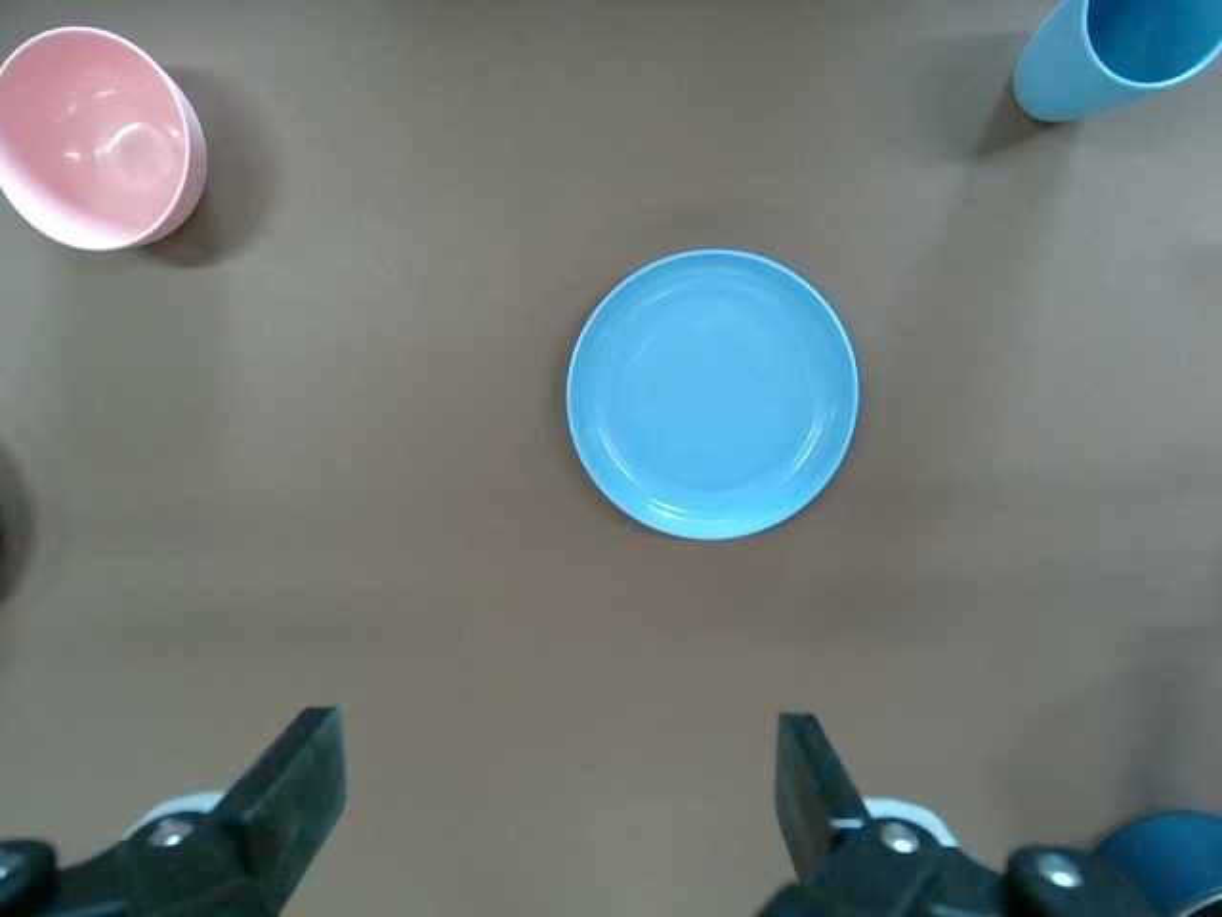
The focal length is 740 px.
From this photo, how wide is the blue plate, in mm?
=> 203
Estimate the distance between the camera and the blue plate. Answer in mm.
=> 526
